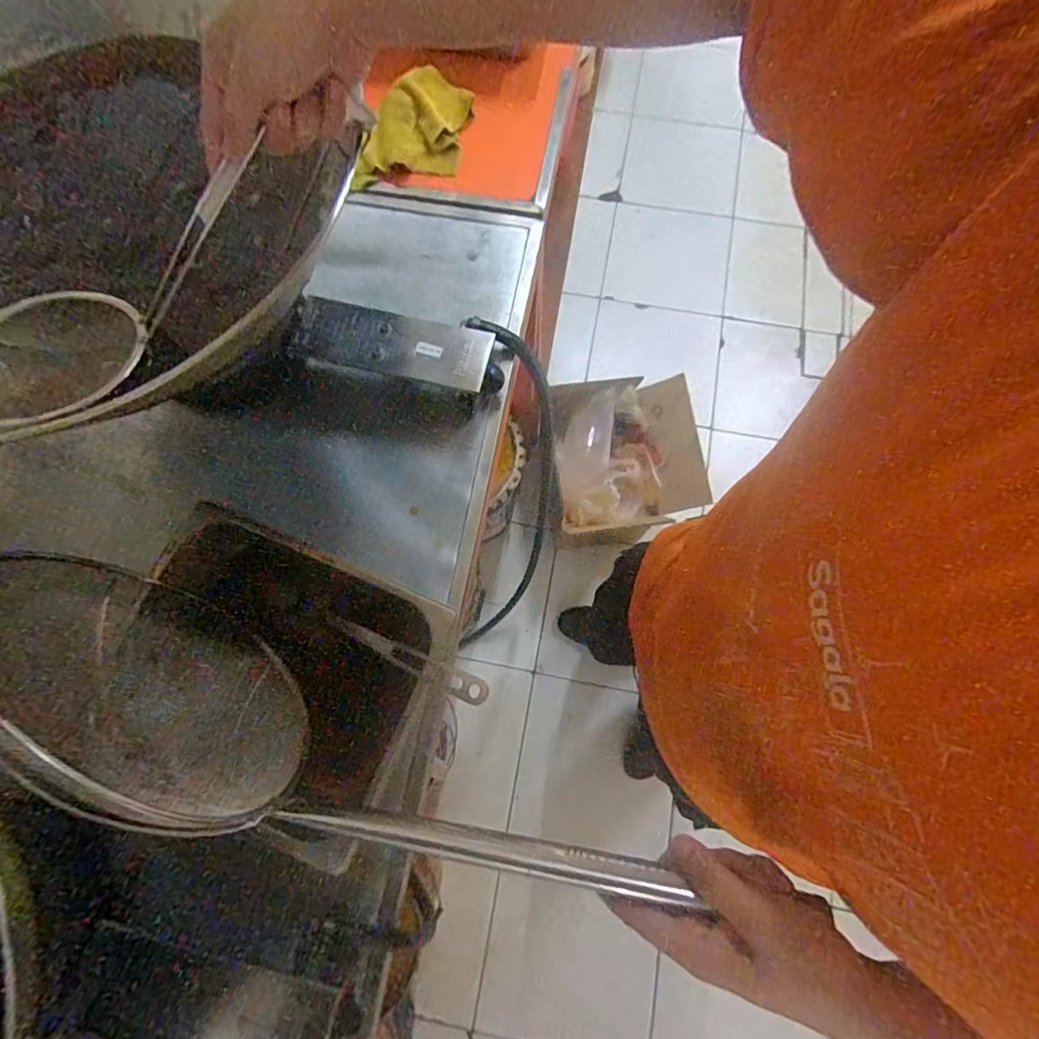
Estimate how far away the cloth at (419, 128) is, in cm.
81.7
